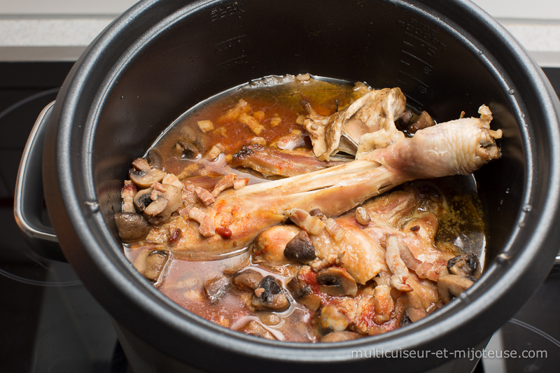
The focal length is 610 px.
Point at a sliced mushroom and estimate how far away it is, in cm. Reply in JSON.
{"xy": [164, 203], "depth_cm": 31.6}
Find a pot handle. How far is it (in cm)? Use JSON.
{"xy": [34, 194], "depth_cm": 30.1}
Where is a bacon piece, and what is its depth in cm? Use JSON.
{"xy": [397, 265], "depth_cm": 30.1}
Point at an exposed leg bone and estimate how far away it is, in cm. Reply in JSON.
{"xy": [348, 181], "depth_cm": 32.4}
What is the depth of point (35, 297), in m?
0.36
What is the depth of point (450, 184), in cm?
35.0
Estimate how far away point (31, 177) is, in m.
0.30
